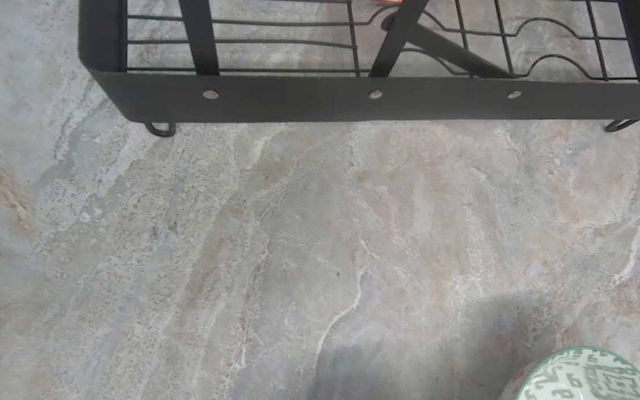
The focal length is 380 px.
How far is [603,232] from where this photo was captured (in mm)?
294

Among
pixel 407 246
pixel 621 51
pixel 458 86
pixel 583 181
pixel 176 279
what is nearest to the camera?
pixel 458 86

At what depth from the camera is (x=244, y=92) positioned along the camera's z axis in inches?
8.76

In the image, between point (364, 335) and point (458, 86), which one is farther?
point (364, 335)

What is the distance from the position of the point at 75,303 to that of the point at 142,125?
0.365ft

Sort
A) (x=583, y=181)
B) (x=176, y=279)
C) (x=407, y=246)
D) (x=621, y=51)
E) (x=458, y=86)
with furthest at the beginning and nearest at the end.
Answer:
(x=621, y=51)
(x=583, y=181)
(x=407, y=246)
(x=176, y=279)
(x=458, y=86)

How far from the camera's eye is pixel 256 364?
0.800 ft

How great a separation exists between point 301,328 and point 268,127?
13.4cm

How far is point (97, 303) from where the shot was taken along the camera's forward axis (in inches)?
9.60

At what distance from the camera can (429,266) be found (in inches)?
10.68

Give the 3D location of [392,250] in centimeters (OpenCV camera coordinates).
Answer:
(5.4, 3.5, 27.1)

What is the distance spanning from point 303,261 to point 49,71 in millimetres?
203

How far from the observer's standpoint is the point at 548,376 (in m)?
0.241

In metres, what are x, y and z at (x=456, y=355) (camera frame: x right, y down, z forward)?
(0.097, 0.103, 0.258)

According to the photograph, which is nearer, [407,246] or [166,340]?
[166,340]

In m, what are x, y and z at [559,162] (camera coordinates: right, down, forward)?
(0.203, -0.030, 0.305)

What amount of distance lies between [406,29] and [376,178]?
0.113 metres

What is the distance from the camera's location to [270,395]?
0.240 m

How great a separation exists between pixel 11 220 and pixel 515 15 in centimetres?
40.4

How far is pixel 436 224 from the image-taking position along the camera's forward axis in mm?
280

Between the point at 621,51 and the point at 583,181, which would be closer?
the point at 583,181

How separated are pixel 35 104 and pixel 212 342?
0.599 feet

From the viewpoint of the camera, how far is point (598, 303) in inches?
10.98
